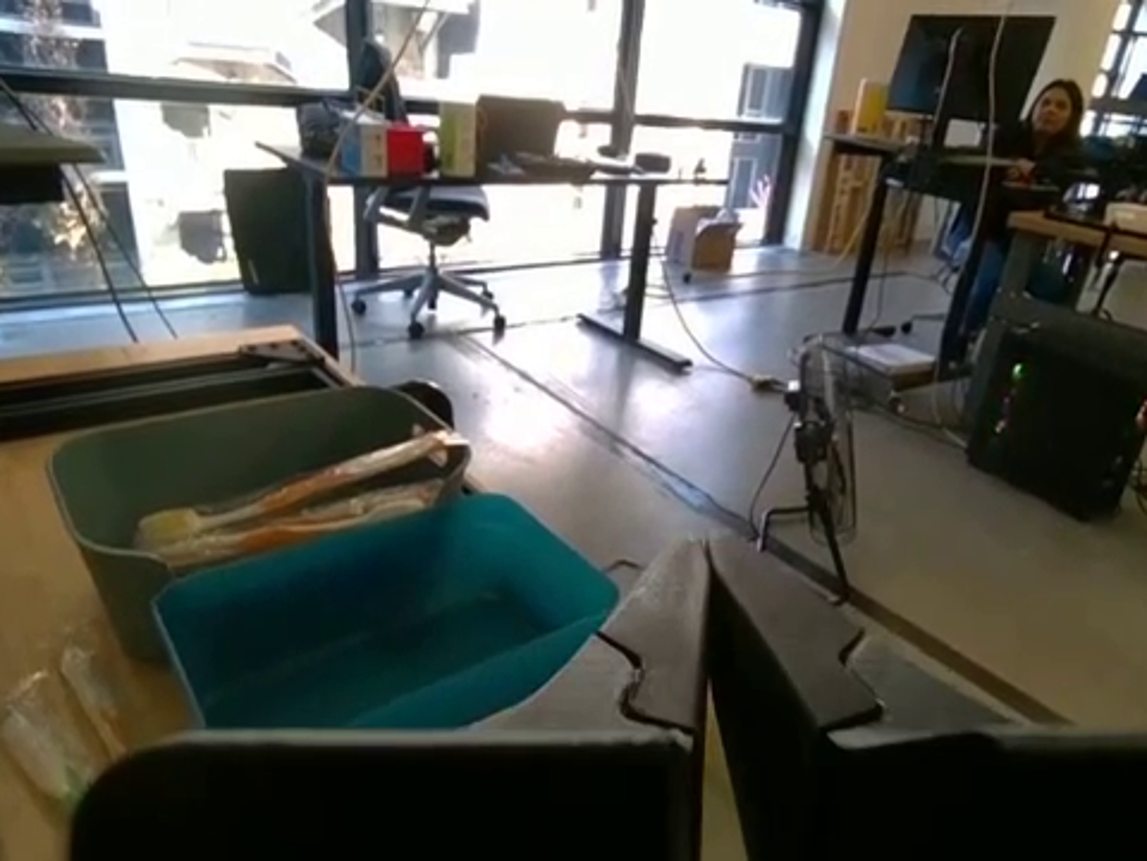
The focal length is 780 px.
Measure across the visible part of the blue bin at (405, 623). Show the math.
Actual size ≈ 20.5 cm
Edges: (184, 690), (600, 573)
Size in the image = √((600 − 184)² + (690 − 573)²) = 432 px
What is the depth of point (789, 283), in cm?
476.3
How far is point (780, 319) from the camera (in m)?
4.07
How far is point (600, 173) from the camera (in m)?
2.61
